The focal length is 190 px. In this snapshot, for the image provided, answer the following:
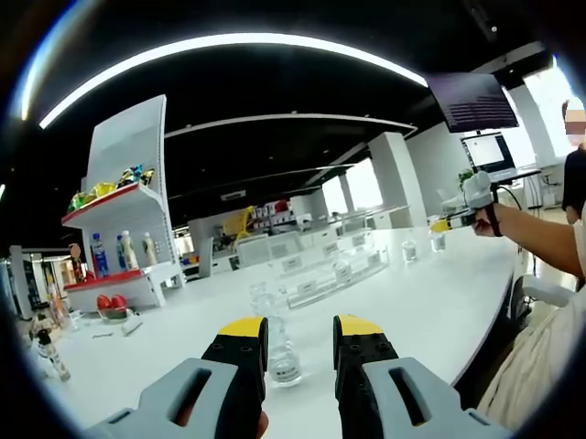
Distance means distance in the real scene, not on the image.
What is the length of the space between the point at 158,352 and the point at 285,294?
337 mm

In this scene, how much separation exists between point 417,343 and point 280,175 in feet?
18.082

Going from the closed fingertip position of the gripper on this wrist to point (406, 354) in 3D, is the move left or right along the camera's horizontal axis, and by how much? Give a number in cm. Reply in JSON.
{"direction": "right", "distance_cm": 13.8}

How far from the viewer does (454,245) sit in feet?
1.573

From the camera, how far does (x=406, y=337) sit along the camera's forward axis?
0.682ft

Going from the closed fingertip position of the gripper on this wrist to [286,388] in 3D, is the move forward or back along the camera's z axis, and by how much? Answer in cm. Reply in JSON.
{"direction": "forward", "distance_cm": 5.0}

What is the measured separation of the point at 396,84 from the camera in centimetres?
248.9

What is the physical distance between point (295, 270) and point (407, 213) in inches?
167.31

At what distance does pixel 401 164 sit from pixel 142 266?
16.058 feet

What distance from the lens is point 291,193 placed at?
6.037 metres

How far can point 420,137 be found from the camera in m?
4.258

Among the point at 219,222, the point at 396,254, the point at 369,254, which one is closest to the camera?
the point at 369,254

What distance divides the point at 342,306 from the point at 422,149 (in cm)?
565.8

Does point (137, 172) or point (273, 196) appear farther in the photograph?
point (273, 196)

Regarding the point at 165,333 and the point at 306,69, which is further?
the point at 306,69

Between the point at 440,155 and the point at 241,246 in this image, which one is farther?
the point at 440,155

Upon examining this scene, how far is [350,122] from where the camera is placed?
143.66 inches

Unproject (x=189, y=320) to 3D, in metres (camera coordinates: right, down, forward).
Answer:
(-0.310, 0.280, 0.438)

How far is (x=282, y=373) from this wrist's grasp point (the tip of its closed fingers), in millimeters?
134

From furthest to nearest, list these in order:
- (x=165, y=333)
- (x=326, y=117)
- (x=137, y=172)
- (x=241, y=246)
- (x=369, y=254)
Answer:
(x=326, y=117) > (x=241, y=246) > (x=137, y=172) > (x=369, y=254) > (x=165, y=333)

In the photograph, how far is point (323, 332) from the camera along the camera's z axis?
0.970ft

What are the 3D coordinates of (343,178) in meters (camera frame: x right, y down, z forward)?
(1.384, -1.350, 5.760)

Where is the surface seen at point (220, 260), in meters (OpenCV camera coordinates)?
(-1.016, 0.486, 2.331)

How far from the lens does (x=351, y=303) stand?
38.3 centimetres

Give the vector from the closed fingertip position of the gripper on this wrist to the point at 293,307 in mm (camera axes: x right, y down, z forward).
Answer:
(-10, 153, 308)

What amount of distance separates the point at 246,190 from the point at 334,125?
3.292 m

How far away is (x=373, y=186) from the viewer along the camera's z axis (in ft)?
17.556
